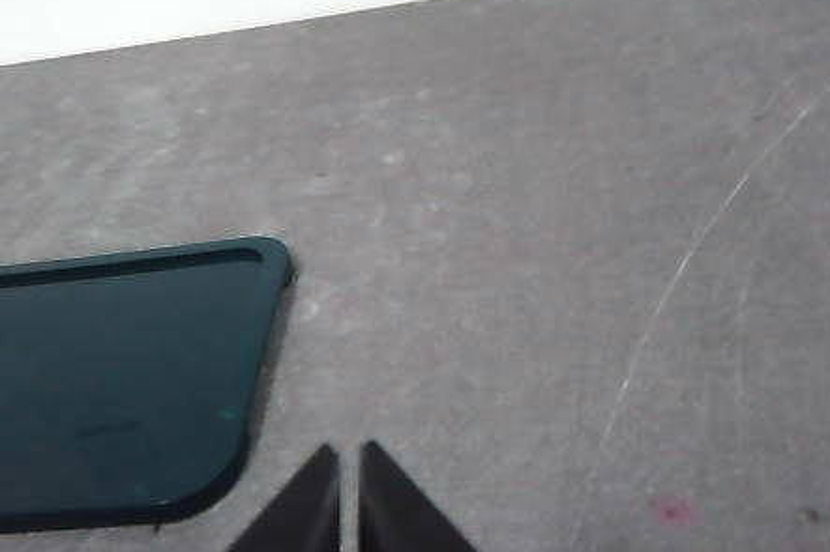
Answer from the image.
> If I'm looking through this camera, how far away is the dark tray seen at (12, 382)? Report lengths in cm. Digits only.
35.1
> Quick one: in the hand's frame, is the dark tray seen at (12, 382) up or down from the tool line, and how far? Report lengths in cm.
down 9.9
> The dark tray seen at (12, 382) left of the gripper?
yep
